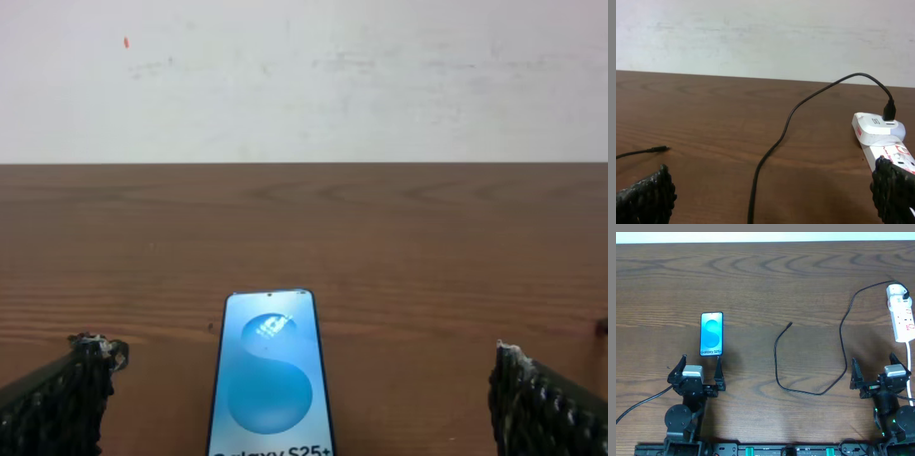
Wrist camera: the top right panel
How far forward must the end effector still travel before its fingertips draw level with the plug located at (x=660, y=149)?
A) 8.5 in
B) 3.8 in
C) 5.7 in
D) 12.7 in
A
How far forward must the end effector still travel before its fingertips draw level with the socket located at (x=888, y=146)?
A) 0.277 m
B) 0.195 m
B
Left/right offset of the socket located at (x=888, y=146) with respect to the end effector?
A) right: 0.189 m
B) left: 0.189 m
A
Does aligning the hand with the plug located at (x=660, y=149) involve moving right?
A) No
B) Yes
A
